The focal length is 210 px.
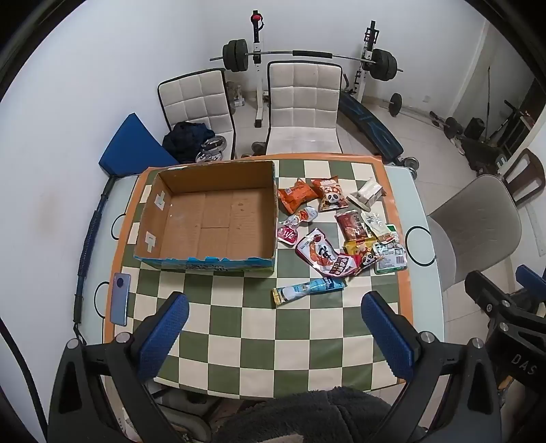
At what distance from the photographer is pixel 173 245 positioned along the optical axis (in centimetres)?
37.6

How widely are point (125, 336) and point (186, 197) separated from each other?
0.407 meters

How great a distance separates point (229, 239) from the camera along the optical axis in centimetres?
37.7

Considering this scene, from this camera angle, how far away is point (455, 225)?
2.035ft

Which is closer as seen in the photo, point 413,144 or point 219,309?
point 219,309

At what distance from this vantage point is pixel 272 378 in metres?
0.277

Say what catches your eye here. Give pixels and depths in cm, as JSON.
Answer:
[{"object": "white table", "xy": [423, 307], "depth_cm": 31.7}, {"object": "phone", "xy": [119, 300], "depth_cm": 34.0}, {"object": "cardboard box", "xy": [212, 218], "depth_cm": 39.8}, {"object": "snacks", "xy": [353, 226], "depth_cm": 38.3}, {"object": "long blue-and-white packet", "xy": [309, 290], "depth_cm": 33.7}, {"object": "green-and-cream checkered mat", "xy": [259, 334], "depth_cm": 30.9}]

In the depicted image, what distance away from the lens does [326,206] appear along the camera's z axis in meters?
0.399

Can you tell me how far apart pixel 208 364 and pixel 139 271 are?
9.26 inches

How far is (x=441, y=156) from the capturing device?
146.3 cm

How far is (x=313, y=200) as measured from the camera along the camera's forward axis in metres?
0.411

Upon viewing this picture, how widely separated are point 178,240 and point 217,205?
0.106m

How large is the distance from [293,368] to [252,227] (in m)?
0.261

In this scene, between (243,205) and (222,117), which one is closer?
(243,205)

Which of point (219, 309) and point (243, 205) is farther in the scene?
point (243, 205)

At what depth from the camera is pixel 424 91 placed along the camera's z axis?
1505mm

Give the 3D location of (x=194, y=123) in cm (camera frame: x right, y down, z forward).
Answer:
(-40.5, -54.6, 89.9)

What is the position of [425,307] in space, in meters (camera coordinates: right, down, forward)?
(0.299, 0.151, 0.317)
